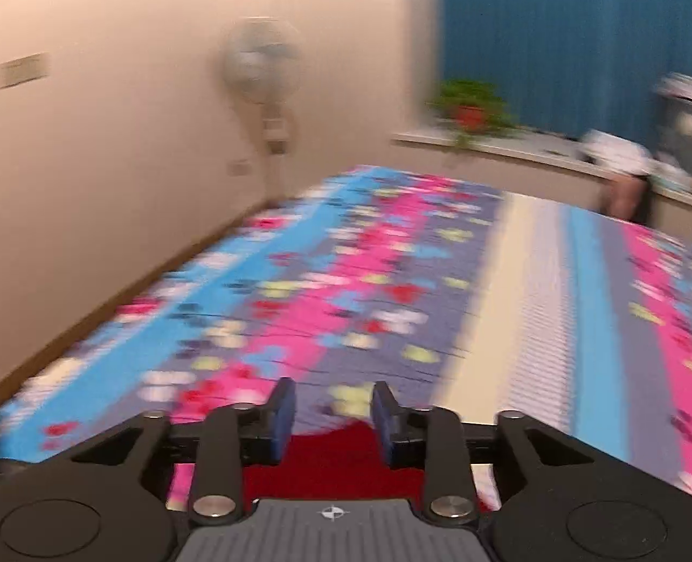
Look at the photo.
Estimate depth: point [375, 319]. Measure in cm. 70.9 centimetres
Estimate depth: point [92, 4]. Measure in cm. 101.6 centimetres
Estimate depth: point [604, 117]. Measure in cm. 179.9 centimetres
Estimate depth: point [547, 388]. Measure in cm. 55.4 centimetres
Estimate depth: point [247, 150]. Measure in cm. 205.4 centimetres
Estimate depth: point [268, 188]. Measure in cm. 224.3 centimetres
